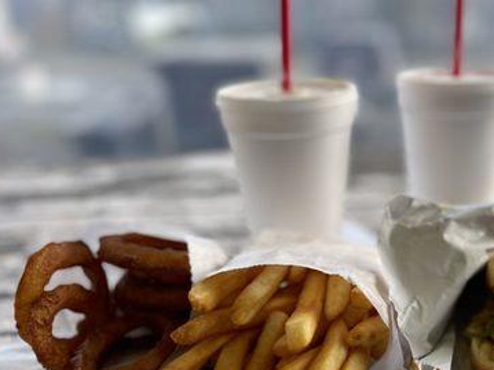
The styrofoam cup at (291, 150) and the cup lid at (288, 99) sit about 1.4 inches from each other.
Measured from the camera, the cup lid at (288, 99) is 24.2 inches away.
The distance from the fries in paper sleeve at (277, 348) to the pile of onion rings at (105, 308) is 4.8 inches.
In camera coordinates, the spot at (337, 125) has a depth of 25.2 inches.
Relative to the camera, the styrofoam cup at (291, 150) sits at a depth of 25.0 inches.
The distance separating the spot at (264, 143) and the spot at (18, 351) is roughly 7.7 inches.
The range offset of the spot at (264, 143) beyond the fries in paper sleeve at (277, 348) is 5.1 inches.
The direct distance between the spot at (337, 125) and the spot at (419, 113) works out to 2.8 inches.
